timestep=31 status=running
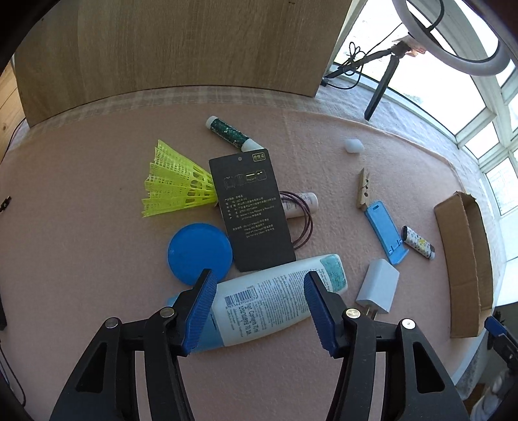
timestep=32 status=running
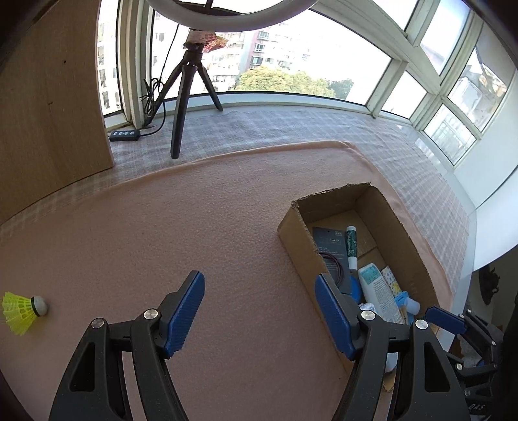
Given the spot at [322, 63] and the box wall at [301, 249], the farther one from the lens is the spot at [322, 63].
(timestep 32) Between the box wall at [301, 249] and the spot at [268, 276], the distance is 0.052 m.
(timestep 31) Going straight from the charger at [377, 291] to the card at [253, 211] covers 0.135 m.
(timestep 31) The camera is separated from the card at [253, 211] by 0.156 m.
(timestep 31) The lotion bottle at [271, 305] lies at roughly 0.126 m from the camera.
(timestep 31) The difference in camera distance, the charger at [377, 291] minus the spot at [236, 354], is 0.022 m.
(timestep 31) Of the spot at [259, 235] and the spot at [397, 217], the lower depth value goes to the spot at [259, 235].
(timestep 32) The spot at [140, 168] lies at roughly 0.275 m from the camera.
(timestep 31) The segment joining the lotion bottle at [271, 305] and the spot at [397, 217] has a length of 0.212 m.
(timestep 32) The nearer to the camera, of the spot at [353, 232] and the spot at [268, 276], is the spot at [268, 276].
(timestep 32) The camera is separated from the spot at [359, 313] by 0.072 m.
